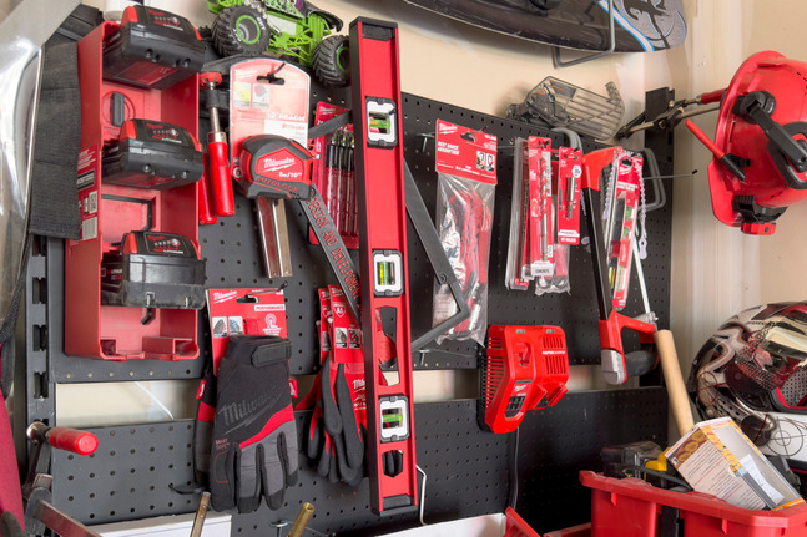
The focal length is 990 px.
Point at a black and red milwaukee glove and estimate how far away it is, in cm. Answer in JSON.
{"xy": [253, 426], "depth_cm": 114.5}
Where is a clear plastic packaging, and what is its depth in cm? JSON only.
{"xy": [517, 223], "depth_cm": 147.2}
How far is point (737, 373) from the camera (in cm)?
140.6
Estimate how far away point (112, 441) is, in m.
1.124
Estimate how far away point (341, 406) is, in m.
1.251
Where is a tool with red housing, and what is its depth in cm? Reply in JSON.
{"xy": [384, 264], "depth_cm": 128.2}
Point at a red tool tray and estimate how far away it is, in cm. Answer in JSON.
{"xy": [124, 217], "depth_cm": 113.0}
